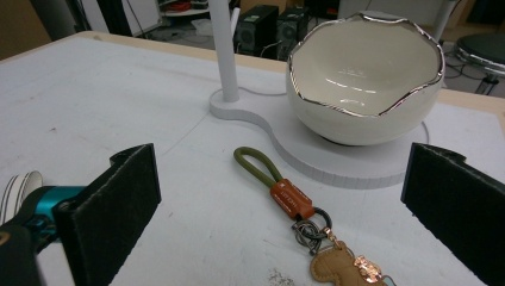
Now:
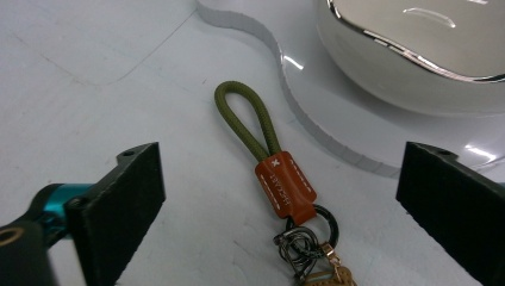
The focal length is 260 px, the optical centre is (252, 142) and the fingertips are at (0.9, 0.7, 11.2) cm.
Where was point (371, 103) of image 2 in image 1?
[334, 148]
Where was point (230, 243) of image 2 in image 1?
[261, 242]
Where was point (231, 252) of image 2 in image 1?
[263, 246]
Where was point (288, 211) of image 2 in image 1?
[297, 210]
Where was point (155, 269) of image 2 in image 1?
[210, 267]
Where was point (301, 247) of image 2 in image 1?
[309, 232]
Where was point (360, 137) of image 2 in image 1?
[330, 166]
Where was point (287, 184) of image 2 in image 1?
[292, 196]
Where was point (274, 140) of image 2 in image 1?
[278, 174]
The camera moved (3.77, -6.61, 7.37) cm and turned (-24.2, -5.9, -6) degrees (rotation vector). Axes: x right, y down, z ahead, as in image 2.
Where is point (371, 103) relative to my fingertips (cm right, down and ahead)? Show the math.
In image 1: (334, 148)
Lens distortion: small
With the camera's turn undone = (334, 148) rotated by (24.2, 5.9, 6) degrees = (378, 42)
Disparity in y = 42 - 103 = -61 px
Pixels from centre = 42 - 142 = -100 px
Depth = (focal length * move down - pixels from centre * move ahead) / disparity = (260 * (-6.61) - (-100) * 7.37) / (-61) = (-1718.6 - (-737)) / (-61) = -981.6 / (-61) = 16.1 cm
Right of the camera = (x - centre x) * depth / focal length = (371 - 252) * 16.1 / 260 = 7.4 cm
Down from the camera = (y - centre y) * depth / focal length = (103 - 142) * 16.1 / 260 = -2.4 cm
From the fingertips = (right, down, depth) - fingertips = (7.4, -2.4, 16.1) - (0.9, 0.7, 11.2) = (6.5, -3.1, 4.9) cm
Between the fingers? no
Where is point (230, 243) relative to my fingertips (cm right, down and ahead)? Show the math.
In image 1: (261, 242)
Lens distortion: small
With the camera's turn undone = (261, 242) rotated by (24.2, 5.9, 6) degrees = (283, 130)
Disparity in y = 130 - 243 = -113 px
Pixels from centre = 130 - 142 = -12 px
Depth = (focal length * move down - pixels from centre * move ahead) / disparity = (260 * (-6.61) - (-12) * 7.37) / (-113) = (-1718.6 - (-88.44)) / (-113) = -1630.16 / (-113) = 14.4 cm
Right of the camera = (x - centre x) * depth / focal length = (230 - 252) * 14.4 / 260 = -1.2 cm
Down from the camera = (y - centre y) * depth / focal length = (243 - 142) * 14.4 / 260 = 5.6 cm
From the fingertips = (right, down, depth) - fingertips = (-1.2, 5.6, 14.4) - (0.9, 0.7, 11.2) = (-2.1, 4.9, 3.2) cm
Between the fingers? no
